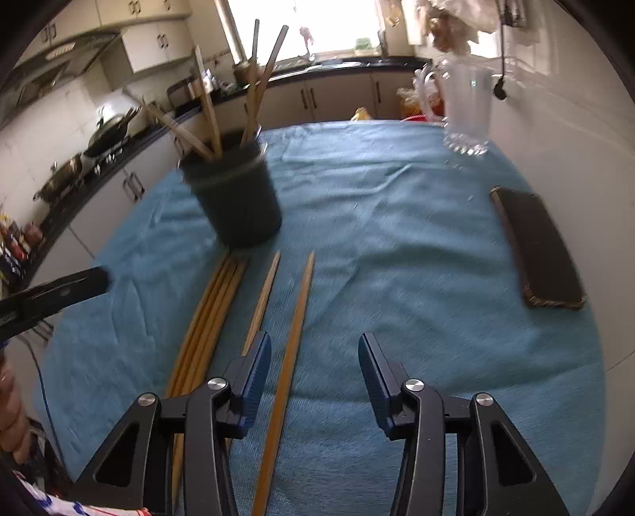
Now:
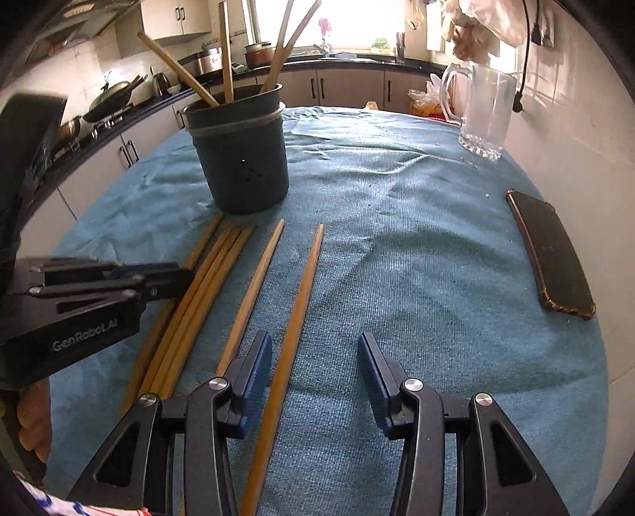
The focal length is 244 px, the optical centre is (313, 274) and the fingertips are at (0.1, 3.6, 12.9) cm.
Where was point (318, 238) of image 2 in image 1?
[310, 265]
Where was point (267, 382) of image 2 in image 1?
[270, 390]
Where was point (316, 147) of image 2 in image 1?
[307, 171]
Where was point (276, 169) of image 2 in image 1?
[267, 207]
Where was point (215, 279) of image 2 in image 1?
[219, 312]
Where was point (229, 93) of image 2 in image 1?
[215, 142]
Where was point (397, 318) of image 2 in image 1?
[380, 330]
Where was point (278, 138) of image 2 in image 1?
[265, 178]
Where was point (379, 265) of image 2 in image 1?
[364, 284]
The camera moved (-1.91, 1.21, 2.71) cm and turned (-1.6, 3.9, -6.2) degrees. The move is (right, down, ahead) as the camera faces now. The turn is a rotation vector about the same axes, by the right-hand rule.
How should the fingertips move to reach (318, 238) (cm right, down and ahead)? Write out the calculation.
In image 1: (310, 265)
Lens distortion: small
Corrected for the turn = (310, 265) rotated by (1.6, -3.9, 6.2) degrees = (295, 257)
Disparity in x = 295 - 318 = -23 px
Pixels from centre = 295 - 313 = -18 px
Depth = (focal length * move right - pixels from centre * move ahead) / disparity = (244 * (-1.91) - (-18) * 2.71) / (-23) = (-466.04 - (-48.78)) / (-23) = -417.26 / (-23) = 18.1 cm
Right of the camera = (x - centre x) * depth / focal length = (318 - 313) * 18.1 / 244 = 0.4 cm
Down from the camera = (y - centre y) * depth / focal length = (238 - 274) * 18.1 / 244 = -2.7 cm
From the fingertips = (right, down, depth) - fingertips = (0.4, -2.7, 18.1) - (0.1, 3.6, 12.9) = (0.3, -6.3, 5.2) cm
Between the fingers? no
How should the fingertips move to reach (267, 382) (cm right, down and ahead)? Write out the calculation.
In image 1: (270, 390)
Lens distortion: too large to triangulate
Estimated depth ~ 11.7 cm
Right of the camera ~ -2.4 cm
Down from the camera ~ 5.6 cm
From the fingertips = (right, down, depth) - fingertips = (-2.4, 5.6, 11.7) - (0.1, 3.6, 12.9) = (-2.5, 2.0, -1.2) cm
Between the fingers? maybe
